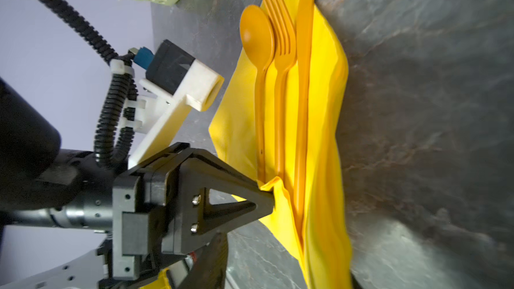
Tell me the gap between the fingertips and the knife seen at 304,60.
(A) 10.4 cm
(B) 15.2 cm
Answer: A
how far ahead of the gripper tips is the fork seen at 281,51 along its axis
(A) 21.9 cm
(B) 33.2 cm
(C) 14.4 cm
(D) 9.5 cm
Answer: D
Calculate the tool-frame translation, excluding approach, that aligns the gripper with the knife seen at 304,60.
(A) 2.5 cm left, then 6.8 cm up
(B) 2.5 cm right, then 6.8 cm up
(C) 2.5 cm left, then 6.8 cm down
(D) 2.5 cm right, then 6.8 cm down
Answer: B
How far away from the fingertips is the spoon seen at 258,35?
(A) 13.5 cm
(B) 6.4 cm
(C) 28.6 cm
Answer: A
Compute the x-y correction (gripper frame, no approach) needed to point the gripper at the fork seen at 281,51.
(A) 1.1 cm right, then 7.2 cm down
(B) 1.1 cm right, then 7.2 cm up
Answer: B
